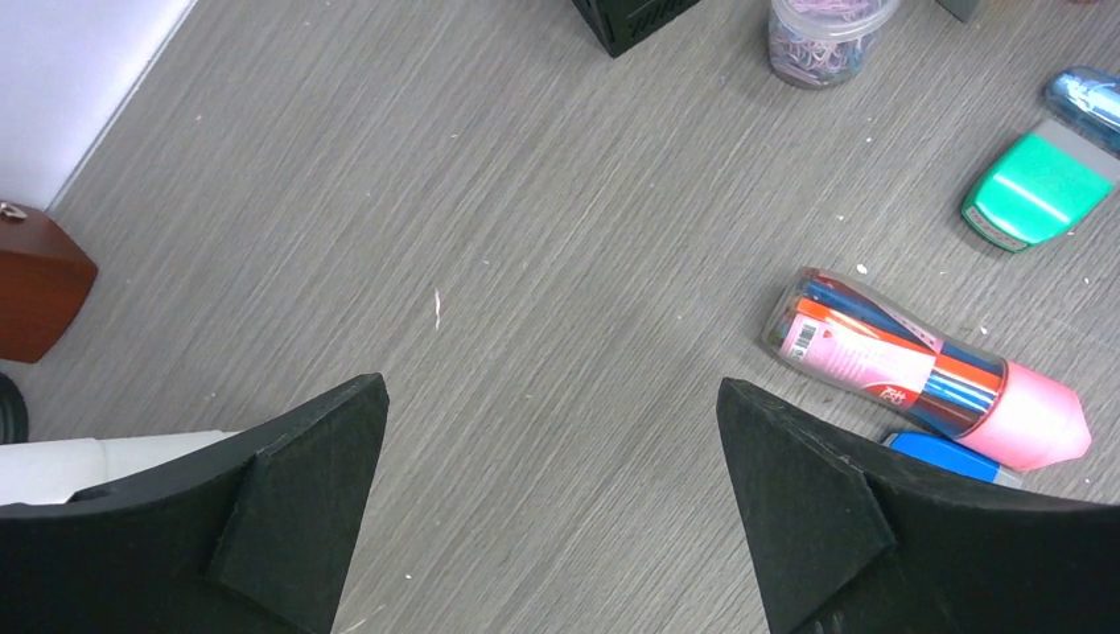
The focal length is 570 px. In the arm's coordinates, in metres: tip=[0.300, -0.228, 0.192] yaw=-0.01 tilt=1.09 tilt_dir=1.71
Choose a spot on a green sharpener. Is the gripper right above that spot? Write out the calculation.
Green sharpener: pixel (1051, 178)
Spot straight below the gripper: (640, 410)
Error right in the image ≈ 0.195 m
Error up in the image ≈ 0.102 m
Image right, in the arm's axes = (cos(yaw), sin(yaw)) = (cos(-0.01), sin(-0.01)) = (1.000, -0.010)
Image up, in the arm's axes = (-sin(yaw), cos(yaw)) = (0.010, 1.000)
Move = error right × image right + error up × image up = 0.195 × (1.000, -0.010) + 0.102 × (0.010, 1.000) = (0.196, 0.100) m
Target = tip + move = (0.300, -0.228) + (0.196, 0.100) = (0.496, -0.128) m
Length of the move = √(0.196² + 0.100²) = 0.220 m
Lined up (within 0.02 m)? 0.220 ≥ 0.02, so no
